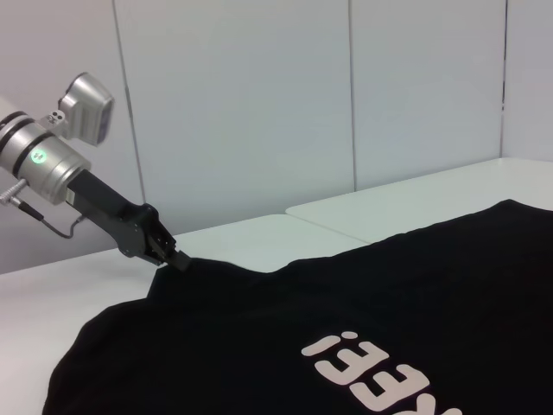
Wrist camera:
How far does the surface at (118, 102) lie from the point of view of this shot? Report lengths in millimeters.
Around 795 millimetres.
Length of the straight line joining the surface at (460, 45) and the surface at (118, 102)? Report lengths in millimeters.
Around 672 millimetres.
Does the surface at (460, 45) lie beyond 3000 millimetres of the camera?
No.
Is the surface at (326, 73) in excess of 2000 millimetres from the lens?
No.
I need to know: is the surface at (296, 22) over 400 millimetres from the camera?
Yes.
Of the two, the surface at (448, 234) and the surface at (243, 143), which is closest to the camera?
The surface at (448, 234).
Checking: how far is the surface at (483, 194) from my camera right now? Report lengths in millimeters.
Around 893 millimetres.
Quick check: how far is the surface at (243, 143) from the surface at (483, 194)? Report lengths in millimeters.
Around 416 millimetres.
